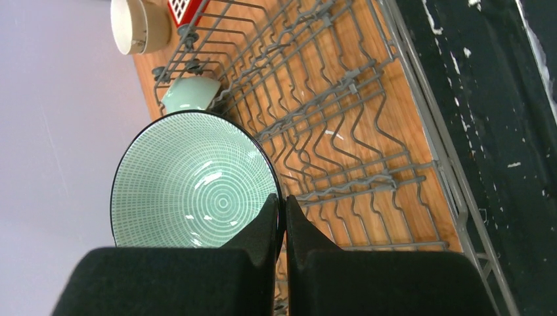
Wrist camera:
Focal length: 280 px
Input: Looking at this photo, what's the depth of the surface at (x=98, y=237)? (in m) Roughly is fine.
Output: 0.68 m.
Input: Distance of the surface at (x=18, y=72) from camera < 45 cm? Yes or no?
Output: No.
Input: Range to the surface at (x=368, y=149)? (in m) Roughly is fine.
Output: 0.34 m.
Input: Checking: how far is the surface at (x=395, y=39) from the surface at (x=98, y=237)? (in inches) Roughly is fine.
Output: 29 in.
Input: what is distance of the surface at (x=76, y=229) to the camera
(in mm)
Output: 653 mm.
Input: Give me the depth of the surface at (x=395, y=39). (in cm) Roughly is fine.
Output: 29 cm.
